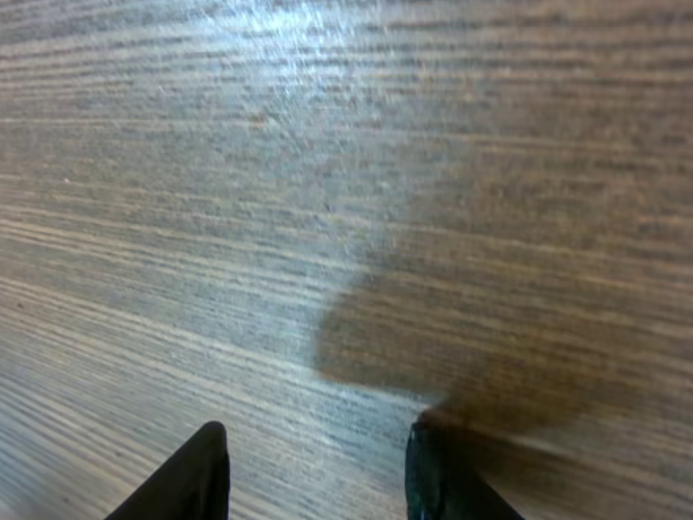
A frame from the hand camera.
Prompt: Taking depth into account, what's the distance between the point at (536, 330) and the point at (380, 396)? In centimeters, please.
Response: Around 3.3 cm.

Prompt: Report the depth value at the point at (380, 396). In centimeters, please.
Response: Around 9.6 cm.

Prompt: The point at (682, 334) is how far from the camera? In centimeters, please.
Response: Around 6.9 cm.

